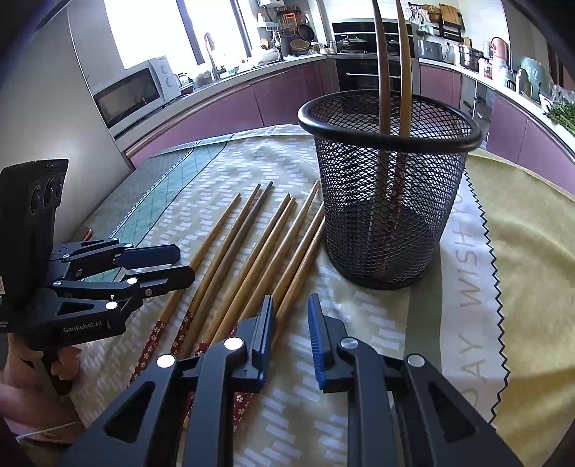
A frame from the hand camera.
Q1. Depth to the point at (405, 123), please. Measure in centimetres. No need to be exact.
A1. About 10 centimetres from the camera.

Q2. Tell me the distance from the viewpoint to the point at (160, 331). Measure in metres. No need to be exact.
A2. Around 0.14 metres.

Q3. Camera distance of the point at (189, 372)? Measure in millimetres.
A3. Looks like 66 millimetres.

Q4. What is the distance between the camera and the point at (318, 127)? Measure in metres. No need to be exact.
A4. 0.07 metres from the camera.

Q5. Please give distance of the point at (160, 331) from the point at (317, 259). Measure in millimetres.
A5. Close to 130 millimetres.

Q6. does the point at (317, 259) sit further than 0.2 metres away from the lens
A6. no

